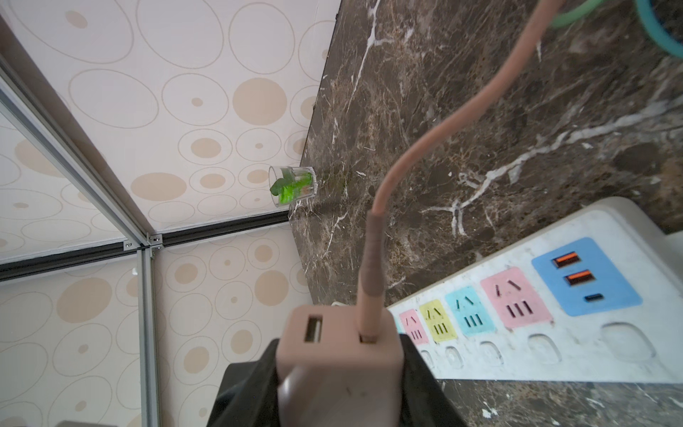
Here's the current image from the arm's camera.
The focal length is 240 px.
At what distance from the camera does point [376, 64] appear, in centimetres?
29.3 centimetres
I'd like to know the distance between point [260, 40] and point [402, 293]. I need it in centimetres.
42.6 centimetres
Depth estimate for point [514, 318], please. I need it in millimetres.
166 millimetres
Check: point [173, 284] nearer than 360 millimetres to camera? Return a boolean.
false
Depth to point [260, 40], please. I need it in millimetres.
388 millimetres
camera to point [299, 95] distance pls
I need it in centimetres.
49.7 centimetres
